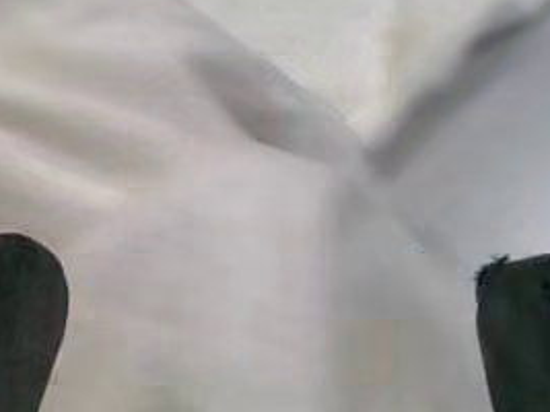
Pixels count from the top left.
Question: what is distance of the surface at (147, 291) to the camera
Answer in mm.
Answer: 138 mm

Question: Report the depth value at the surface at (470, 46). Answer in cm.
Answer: 32.1 cm

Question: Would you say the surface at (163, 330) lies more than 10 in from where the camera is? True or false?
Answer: False

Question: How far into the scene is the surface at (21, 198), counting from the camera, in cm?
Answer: 15.7 cm

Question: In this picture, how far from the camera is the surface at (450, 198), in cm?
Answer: 25.0 cm

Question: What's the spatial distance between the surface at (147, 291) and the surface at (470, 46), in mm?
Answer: 219 mm

